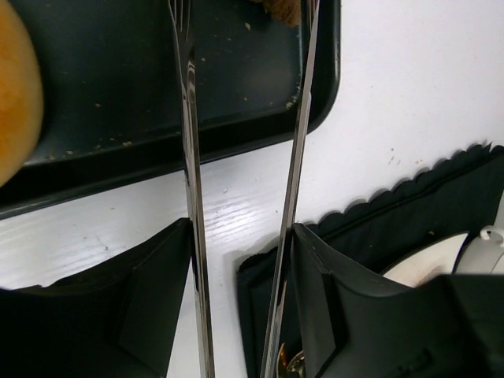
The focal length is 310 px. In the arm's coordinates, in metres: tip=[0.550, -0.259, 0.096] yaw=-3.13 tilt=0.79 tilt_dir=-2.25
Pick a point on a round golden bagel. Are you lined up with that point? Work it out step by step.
Round golden bagel: at (21, 98)
Where the gripper would land if lowered straight down: (184, 189)
Offset right in the image ≈ -0.077 m
Offset up in the image ≈ 0.059 m
Image right, in the arm's axes = (cos(yaw), sin(yaw)) = (cos(-3.13), sin(-3.13)) = (-1.000, -0.012)
Image up, in the arm's axes = (-sin(yaw), cos(yaw)) = (0.012, -1.000)
Move = offset right · image right + offset up · image up = -0.077 · (-1.000, -0.012) + 0.059 · (0.012, -1.000) = (0.078, -0.058) m
New position = tip + move = (0.550, -0.259) + (0.078, -0.058) = (0.628, -0.317) m
Length of the move = √(0.078² + (-0.058)²) = 0.097 m
Lined up (within 0.02 m)? 0.097 ≥ 0.02, so no
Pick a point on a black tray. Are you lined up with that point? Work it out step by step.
Black tray: at (111, 133)
Where the gripper would land if lowered straight down: (184, 189)
Offset right in the image ≈ -0.042 m
Offset up in the image ≈ 0.040 m
Image right, in the arm's axes = (cos(yaw), sin(yaw)) = (cos(-3.13), sin(-3.13)) = (-1.000, -0.012)
Image up, in the arm's axes = (-sin(yaw), cos(yaw)) = (0.012, -1.000)
Move = offset right · image right + offset up · image up = -0.042 · (-1.000, -0.012) + 0.040 · (0.012, -1.000) = (0.042, -0.039) m
New position = tip + move = (0.550, -0.259) + (0.042, -0.039) = (0.592, -0.298) m
Length of the move = √(0.042² + (-0.039)²) = 0.057 m
Lined up (within 0.02 m)? 0.057 ≥ 0.02, so no
